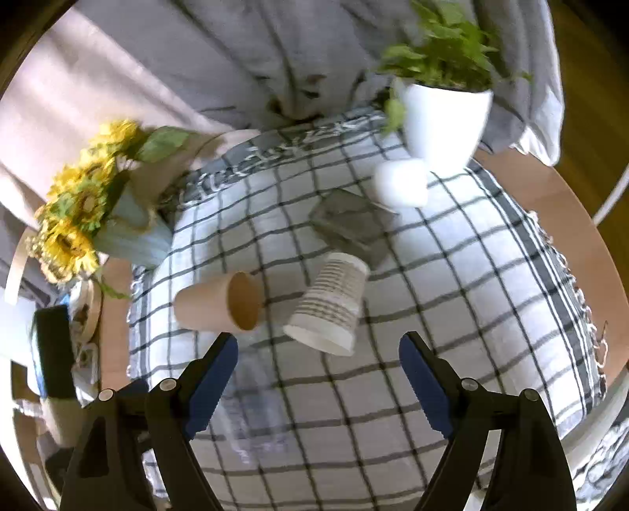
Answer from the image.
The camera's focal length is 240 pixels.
Find the patterned cup. Give the pixel, then the depth in inches.
<330, 303>, 8 in
Under 20 in from the camera, the spot at pixel <398, 318>? Write 1 for yes and 0 for no.
1
Where in the image can you see the white plant pot?
<444, 118>
